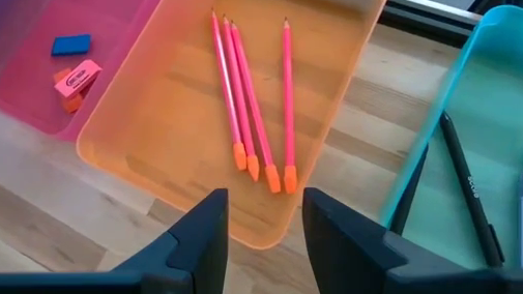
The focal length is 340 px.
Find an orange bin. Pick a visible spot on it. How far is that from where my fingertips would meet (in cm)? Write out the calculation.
Where the fingertips would meet: pixel (269, 202), depth ≈ 10.9 cm
Orange bin: pixel (155, 134), depth ≈ 34.6 cm
Ahead = object depth - fingertip depth = 34.6 - 10.9 = 23.7 cm
Right of the fingertips ≈ -9.4 cm
Down from the fingertips ≈ -3.0 cm
Total distance = √(ahead² + right² + down²) = √(23.7² + (-9.4)² + (-3.0)²) = 25.7 cm
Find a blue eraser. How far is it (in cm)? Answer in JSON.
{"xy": [68, 45], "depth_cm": 38.3}
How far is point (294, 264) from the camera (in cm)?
29.2
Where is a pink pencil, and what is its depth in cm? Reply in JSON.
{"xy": [238, 148], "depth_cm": 32.0}
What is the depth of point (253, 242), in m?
0.301
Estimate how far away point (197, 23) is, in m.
0.372
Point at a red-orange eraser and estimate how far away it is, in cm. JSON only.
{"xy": [289, 170], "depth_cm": 30.8}
